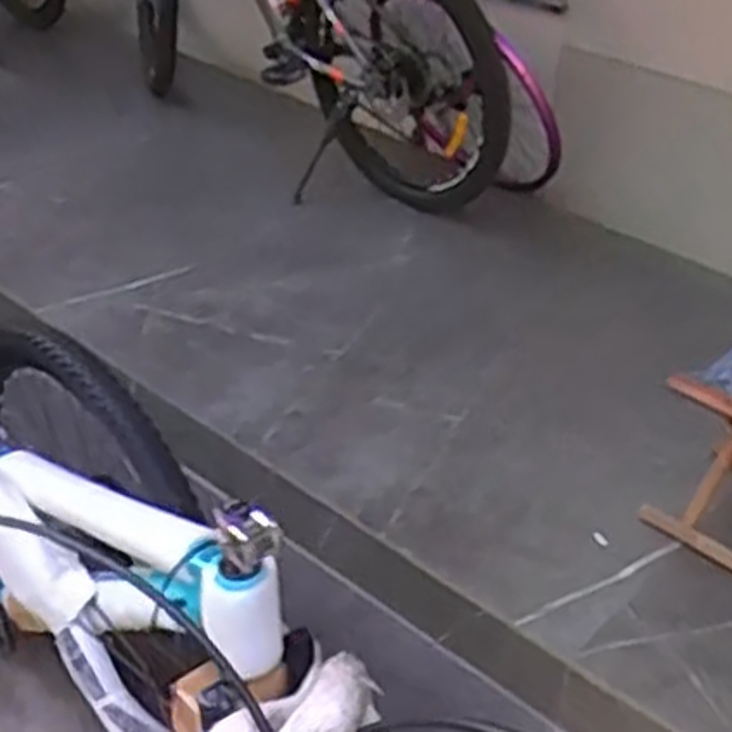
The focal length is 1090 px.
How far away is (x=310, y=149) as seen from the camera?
2.418 metres

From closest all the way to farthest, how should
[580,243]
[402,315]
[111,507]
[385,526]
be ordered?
[111,507] → [385,526] → [402,315] → [580,243]

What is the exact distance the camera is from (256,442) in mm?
1843

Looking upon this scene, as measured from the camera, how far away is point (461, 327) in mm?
2059

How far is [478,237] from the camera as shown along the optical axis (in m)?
2.326

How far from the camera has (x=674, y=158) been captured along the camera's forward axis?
218.0 centimetres

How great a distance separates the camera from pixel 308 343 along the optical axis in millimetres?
2033

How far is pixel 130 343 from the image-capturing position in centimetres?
206.2

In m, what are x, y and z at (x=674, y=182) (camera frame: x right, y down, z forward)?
(0.615, -0.366, 2.185)

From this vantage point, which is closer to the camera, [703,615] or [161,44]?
[703,615]

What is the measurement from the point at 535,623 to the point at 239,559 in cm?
58.0

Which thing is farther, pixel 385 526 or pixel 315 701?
pixel 385 526

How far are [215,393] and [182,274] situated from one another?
1.038ft

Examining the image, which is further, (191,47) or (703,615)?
(191,47)

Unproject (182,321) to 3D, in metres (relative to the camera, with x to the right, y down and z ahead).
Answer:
(-0.356, -0.087, 2.122)

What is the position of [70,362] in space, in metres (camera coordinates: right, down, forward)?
(-0.396, -0.004, 1.464)

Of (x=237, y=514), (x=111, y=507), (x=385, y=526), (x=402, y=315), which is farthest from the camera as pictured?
(x=402, y=315)

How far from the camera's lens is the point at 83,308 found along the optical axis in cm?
213.6

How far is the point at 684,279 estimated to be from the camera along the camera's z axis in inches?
83.85

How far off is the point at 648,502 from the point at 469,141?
2.789ft

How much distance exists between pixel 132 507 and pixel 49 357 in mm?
244

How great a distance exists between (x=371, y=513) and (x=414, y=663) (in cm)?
26.0

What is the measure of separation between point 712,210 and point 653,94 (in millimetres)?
256
